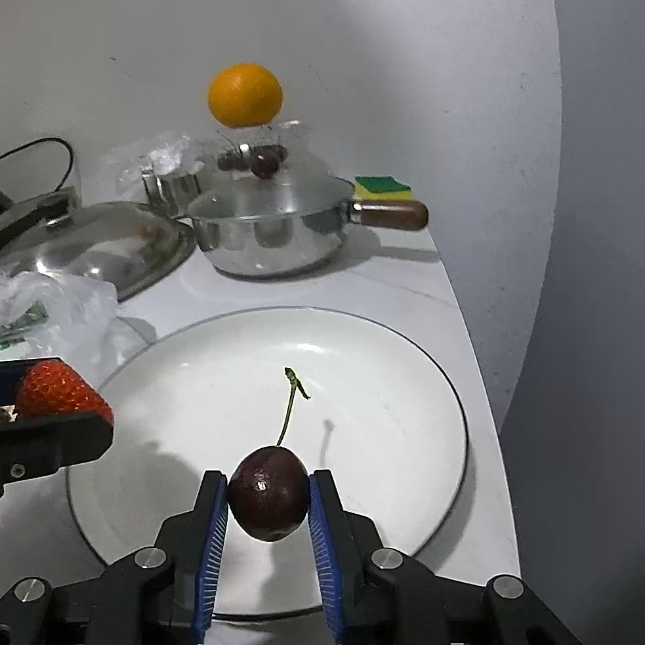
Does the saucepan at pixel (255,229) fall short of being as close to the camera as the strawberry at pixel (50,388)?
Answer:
yes
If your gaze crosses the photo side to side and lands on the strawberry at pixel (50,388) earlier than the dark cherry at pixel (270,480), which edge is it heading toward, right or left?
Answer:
right
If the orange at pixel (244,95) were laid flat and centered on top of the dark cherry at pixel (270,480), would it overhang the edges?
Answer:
yes
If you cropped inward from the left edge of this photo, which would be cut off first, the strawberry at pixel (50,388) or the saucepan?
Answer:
the strawberry
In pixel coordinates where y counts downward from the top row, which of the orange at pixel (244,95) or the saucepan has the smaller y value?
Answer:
the orange
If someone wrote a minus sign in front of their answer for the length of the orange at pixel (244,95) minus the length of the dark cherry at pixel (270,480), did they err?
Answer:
yes
